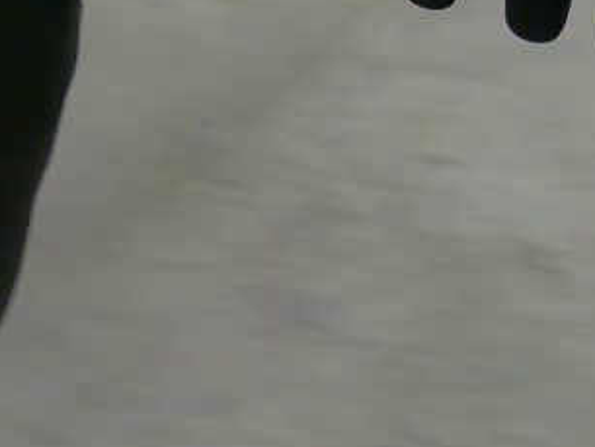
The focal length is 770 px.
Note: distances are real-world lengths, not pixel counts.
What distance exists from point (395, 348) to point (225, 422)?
0.492 ft

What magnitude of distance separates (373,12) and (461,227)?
0.23 m

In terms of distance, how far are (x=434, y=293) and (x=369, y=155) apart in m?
0.14

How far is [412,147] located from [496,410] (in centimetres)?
24.3

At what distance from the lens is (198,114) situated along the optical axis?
72.4 centimetres

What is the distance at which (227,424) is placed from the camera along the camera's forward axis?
0.62 meters

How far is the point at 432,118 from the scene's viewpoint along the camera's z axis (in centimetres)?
69.7

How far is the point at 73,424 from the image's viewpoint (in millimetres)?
633

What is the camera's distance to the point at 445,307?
2.072ft

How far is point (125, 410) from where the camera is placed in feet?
2.07

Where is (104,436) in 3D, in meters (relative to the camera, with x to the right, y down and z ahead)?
(-0.154, 0.172, 0.626)

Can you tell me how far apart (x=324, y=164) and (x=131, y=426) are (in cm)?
27.5

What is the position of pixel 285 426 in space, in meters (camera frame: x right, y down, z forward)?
(-0.009, 0.163, 0.611)

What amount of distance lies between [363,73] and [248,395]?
30.9 centimetres

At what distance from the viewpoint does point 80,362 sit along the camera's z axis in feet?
2.14

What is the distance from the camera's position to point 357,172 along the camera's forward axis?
685mm

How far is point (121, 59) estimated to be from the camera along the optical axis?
754 millimetres

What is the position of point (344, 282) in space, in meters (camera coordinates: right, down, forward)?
(0.040, 0.050, 0.650)
